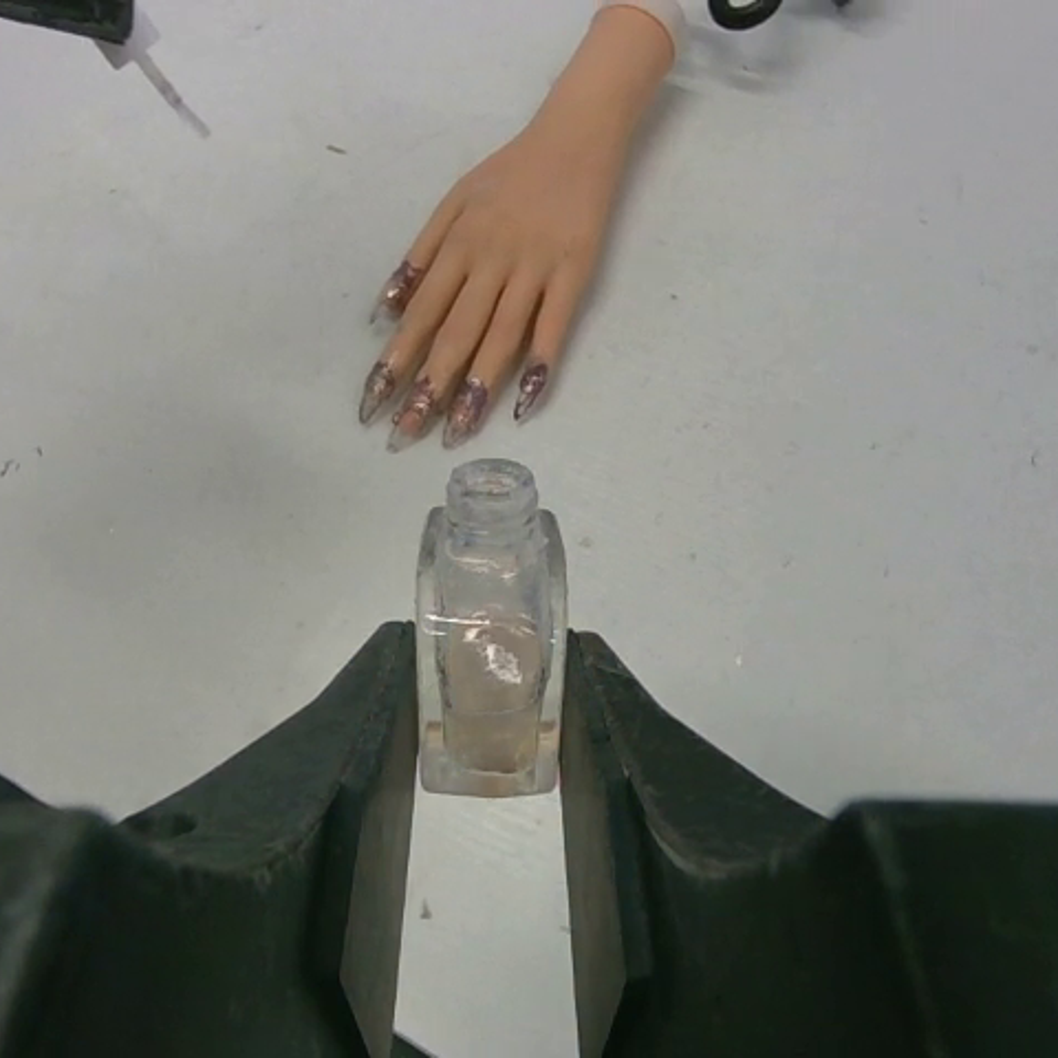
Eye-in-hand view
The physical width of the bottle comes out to 20 mm.
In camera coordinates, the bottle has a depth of 124 mm.
